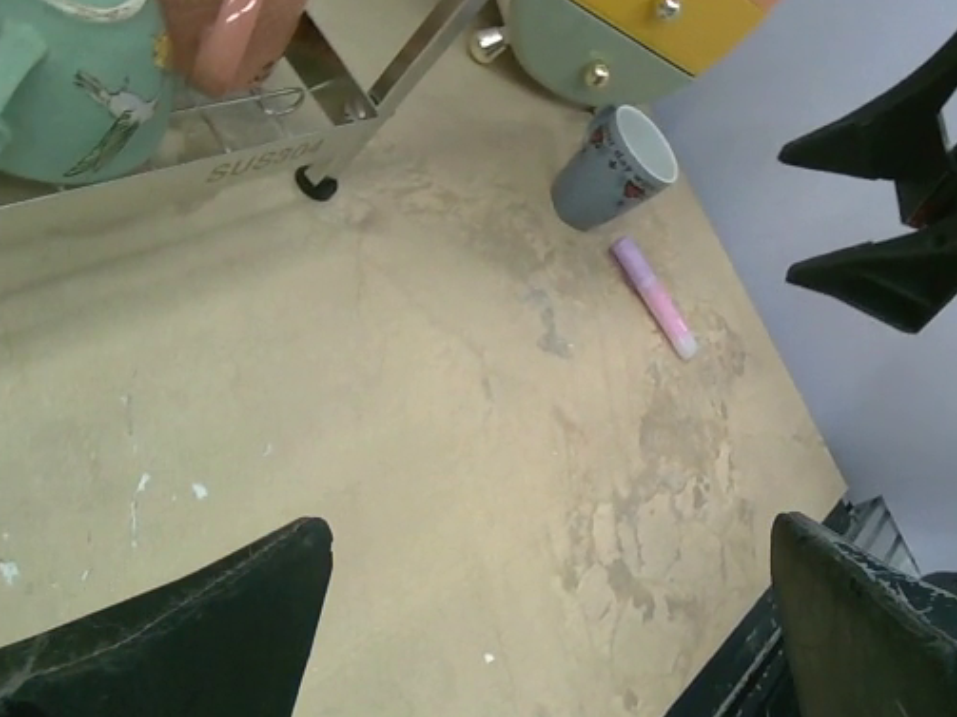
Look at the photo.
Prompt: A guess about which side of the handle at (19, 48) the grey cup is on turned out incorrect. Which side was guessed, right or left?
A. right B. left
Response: B.

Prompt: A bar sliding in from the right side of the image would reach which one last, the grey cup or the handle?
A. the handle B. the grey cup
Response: A.

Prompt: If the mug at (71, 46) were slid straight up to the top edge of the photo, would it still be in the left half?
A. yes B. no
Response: A.

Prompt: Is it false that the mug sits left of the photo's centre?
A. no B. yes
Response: A.

